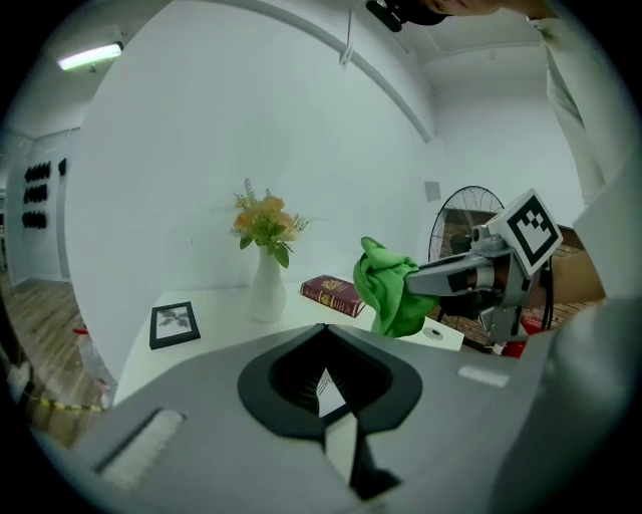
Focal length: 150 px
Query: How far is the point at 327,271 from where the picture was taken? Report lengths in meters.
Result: 0.763 meters.
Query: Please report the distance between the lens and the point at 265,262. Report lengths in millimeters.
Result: 343 millimeters.
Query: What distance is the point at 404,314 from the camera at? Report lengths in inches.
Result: 6.8 inches.
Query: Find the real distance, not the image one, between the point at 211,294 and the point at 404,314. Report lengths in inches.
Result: 21.3 inches.
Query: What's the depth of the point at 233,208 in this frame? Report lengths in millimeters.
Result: 460 millimeters.
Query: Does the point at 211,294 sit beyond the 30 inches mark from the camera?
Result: No.
